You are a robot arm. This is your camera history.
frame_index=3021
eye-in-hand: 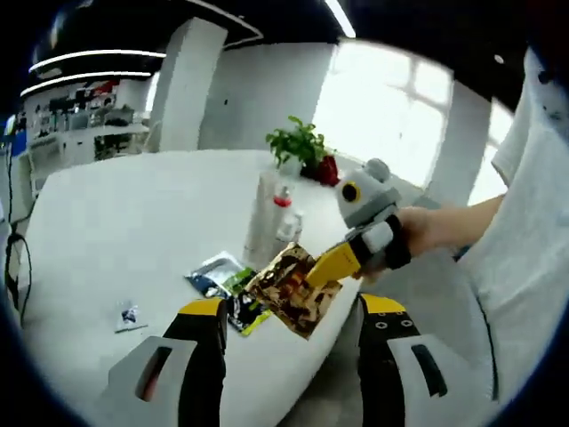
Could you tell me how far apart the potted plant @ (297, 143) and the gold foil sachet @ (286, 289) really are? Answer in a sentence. distance from the potted plant @ (297, 143) to the gold foil sachet @ (286, 289) is roughly 1007 millimetres
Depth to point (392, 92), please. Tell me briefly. In camera coordinates, point (392, 92) has a depth of 1856 millimetres.
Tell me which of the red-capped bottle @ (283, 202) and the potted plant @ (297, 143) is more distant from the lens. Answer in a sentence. Out of the red-capped bottle @ (283, 202) and the potted plant @ (297, 143), the one further from the camera is the potted plant.
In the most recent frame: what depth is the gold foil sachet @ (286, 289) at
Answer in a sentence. Judging by eye, the gold foil sachet @ (286, 289) is 138 millimetres from the camera.
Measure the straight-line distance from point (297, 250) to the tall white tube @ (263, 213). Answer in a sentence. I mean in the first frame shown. A string stretched from point (297, 250) to the tall white tube @ (263, 213) would measure 191 millimetres.
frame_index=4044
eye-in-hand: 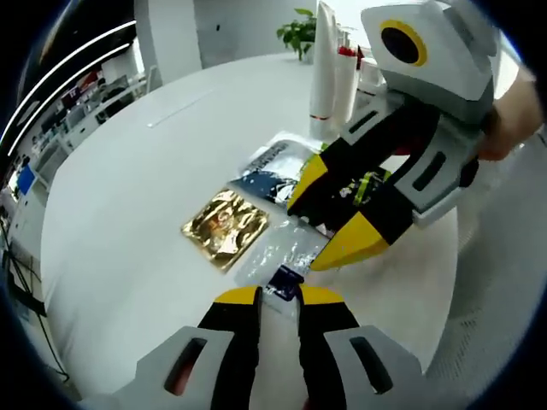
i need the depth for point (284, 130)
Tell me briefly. The camera depth at point (284, 130) is 257 millimetres.
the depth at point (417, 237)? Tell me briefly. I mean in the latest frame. The distance from the camera to point (417, 237) is 142 millimetres.
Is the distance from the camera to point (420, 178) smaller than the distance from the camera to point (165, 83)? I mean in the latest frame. Yes
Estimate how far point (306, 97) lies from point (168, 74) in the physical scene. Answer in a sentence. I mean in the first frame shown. The actual distance between point (168, 74) and point (306, 97) is close to 2171 millimetres.
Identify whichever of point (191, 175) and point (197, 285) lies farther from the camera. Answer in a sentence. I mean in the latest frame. Looking at point (191, 175) and point (197, 285), the one further back is point (191, 175).
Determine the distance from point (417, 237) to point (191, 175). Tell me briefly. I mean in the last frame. The distance of point (417, 237) from point (191, 175) is about 265 millimetres.
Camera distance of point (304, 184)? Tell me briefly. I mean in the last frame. The camera sees point (304, 184) at a depth of 131 millimetres.
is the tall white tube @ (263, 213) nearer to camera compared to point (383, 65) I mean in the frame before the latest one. Yes
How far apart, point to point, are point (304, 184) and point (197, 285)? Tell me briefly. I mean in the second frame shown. The estimated distance from point (197, 285) to point (304, 184) is 116 millimetres.
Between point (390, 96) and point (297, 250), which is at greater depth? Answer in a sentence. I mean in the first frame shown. Of point (390, 96) and point (297, 250), the one farther from the camera is point (390, 96).
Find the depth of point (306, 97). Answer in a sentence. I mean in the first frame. The distance between the camera and point (306, 97) comes out to 2381 millimetres.
